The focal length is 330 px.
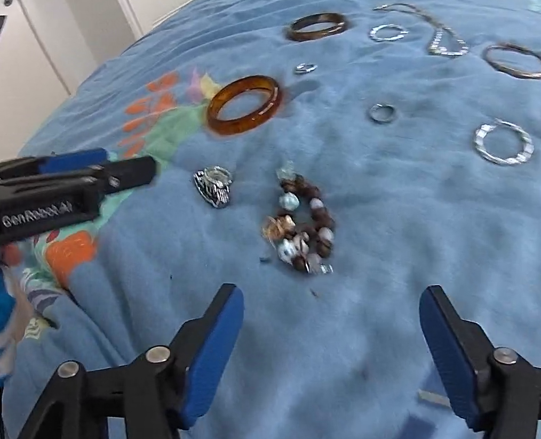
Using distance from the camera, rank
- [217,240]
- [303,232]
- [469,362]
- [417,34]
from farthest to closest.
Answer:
[417,34]
[217,240]
[303,232]
[469,362]

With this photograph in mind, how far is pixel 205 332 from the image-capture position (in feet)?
0.297

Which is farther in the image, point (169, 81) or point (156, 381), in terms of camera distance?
point (169, 81)

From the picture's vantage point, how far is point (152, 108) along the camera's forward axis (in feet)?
1.196

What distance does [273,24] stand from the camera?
1.277ft

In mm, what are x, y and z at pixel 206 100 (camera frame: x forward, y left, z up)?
(326, 71, 123)

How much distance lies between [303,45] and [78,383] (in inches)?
14.11

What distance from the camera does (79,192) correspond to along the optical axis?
5.09 inches

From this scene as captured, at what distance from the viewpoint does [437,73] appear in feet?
0.775

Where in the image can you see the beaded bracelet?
[304, 227]

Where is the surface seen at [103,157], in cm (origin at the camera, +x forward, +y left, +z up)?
(23.2, 13.3, 4.5)

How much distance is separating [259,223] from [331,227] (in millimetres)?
50

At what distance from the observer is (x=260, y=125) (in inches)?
10.74

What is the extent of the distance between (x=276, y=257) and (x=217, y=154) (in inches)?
4.69

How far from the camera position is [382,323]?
0.150m

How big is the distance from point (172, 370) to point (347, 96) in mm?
244

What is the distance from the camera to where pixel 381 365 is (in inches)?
5.50

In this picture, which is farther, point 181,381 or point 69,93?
point 69,93
